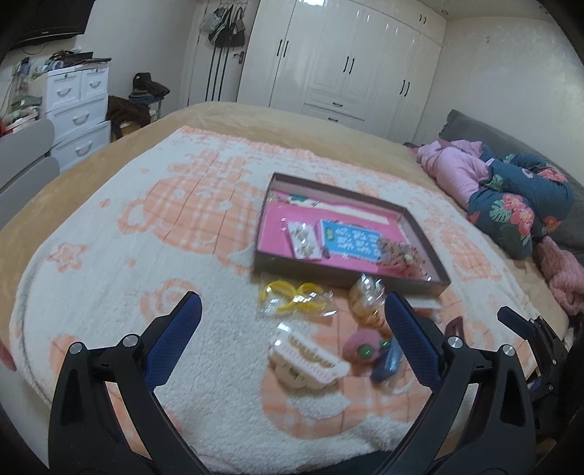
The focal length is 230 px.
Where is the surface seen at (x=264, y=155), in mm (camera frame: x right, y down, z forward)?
(-75, -212, 591)

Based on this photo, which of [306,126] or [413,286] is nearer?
[413,286]

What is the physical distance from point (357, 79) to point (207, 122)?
7.478ft

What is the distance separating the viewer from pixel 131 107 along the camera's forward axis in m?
1.103

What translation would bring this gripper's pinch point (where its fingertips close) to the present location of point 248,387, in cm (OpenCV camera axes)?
(-3.6, 9.7, 2.5)

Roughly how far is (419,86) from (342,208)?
2999 millimetres

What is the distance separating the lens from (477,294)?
321 mm

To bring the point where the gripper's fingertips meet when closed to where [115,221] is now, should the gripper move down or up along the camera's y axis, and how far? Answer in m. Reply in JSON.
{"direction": "up", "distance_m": 0.052}

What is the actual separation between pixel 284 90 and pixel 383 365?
277.1 cm

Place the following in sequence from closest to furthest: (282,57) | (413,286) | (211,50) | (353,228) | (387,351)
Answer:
1. (387,351)
2. (413,286)
3. (353,228)
4. (282,57)
5. (211,50)

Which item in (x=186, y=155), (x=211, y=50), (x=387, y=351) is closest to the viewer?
(x=387, y=351)

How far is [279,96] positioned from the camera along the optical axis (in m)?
2.315

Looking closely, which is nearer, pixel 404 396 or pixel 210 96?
pixel 404 396

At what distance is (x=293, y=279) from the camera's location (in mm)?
262

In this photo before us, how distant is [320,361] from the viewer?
168 mm

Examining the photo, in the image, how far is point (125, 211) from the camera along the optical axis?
283 mm

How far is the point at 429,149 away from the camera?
1.162m

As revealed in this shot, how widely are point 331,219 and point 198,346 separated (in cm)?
30.9

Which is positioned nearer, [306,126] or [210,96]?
[306,126]

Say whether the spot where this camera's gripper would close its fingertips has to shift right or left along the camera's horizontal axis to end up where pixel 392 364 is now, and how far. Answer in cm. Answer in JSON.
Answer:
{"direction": "right", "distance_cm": 9.6}

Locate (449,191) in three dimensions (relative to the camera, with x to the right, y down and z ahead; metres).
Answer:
(0.740, -0.193, 0.858)

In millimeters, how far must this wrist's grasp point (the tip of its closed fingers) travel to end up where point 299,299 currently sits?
105

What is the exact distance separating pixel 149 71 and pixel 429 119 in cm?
345.3

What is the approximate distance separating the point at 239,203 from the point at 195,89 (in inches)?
129.29

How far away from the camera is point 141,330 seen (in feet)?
0.537

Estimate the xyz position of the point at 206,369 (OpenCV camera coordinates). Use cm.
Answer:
(-7.4, 11.8, 15.8)

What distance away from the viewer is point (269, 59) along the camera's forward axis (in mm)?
2021
